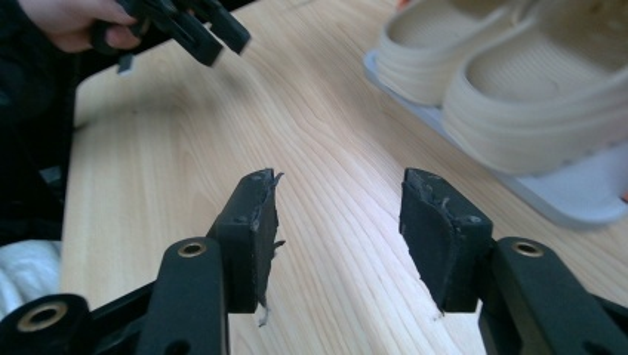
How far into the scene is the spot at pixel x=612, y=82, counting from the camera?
16.7 centimeters.
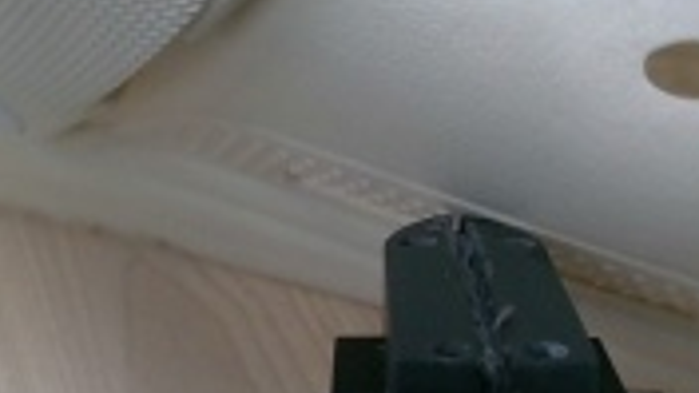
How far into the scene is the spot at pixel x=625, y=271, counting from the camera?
10.6 centimeters.
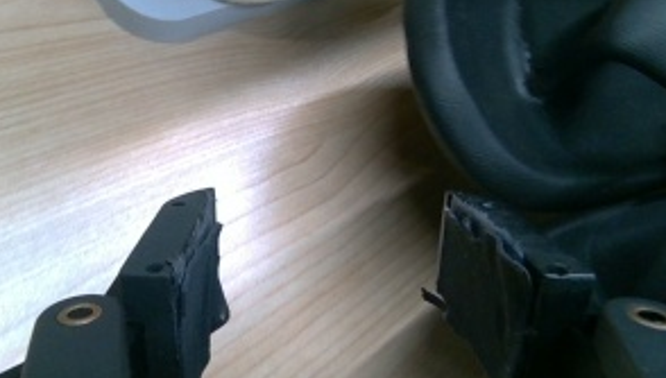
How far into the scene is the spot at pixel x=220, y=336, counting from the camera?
15.5 centimeters.
